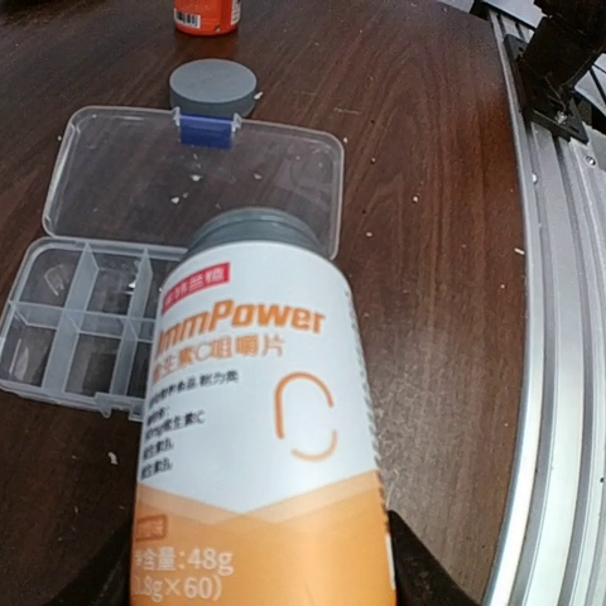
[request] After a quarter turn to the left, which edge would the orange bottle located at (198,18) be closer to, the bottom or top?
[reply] bottom
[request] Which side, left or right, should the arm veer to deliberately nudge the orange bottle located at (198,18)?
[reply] left
